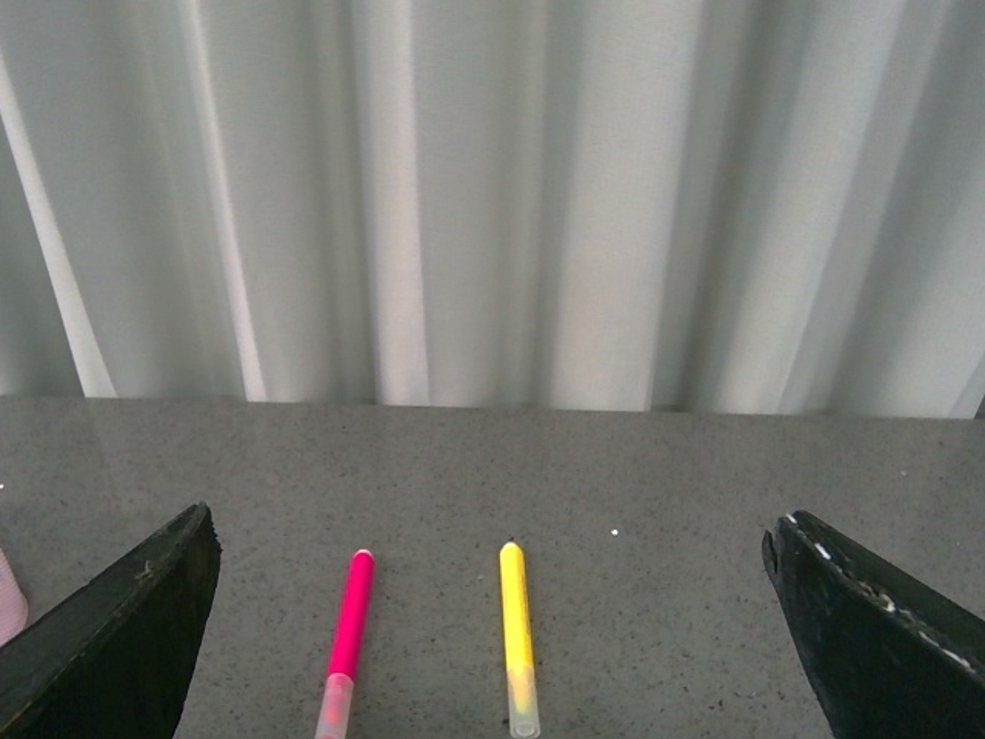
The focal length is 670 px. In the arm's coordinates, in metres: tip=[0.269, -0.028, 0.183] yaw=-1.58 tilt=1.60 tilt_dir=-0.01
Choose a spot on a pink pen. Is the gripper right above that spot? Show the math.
Pink pen: pixel (339, 685)
Where the gripper would land: below the image
Gap right in the image ≈ -0.065 m
Gap up in the image ≈ 0.169 m
Image right, in the arm's axes = (cos(yaw), sin(yaw)) = (cos(-1.58), sin(-1.58)) = (-0.009, -1.000)
Image up, in the arm's axes = (-sin(yaw), cos(yaw)) = (1.000, -0.009)
Move = gap right × image right + gap up × image up = -0.065 × (-0.009, -1.000) + 0.169 × (1.000, -0.009) = (0.170, 0.063) m
New position = tip + move = (0.269, -0.028) + (0.170, 0.063) = (0.439, 0.035) m
Length of the move = √(0.170² + 0.063²) = 0.181 m
Lined up (within 0.02 m)? 0.181 ≥ 0.02, so no
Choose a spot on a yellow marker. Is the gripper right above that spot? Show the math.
Yellow marker: pixel (516, 642)
Where the gripper would land: below the image
Gap right in the image ≈ 0.036 m
Gap up in the image ≈ 0.196 m
Image right, in the arm's axes = (cos(yaw), sin(yaw)) = (cos(-1.58), sin(-1.58)) = (-0.009, -1.000)
Image up, in the arm's axes = (-sin(yaw), cos(yaw)) = (1.000, -0.009)
Move = gap right × image right + gap up × image up = 0.036 × (-0.009, -1.000) + 0.196 × (1.000, -0.009) = (0.196, -0.038) m
New position = tip + move = (0.269, -0.028) + (0.196, -0.038) = (0.465, -0.066) m
Length of the move = √(0.196² + (-0.038)²) = 0.200 m
Lined up (within 0.02 m)? 0.200 ≥ 0.02, so no
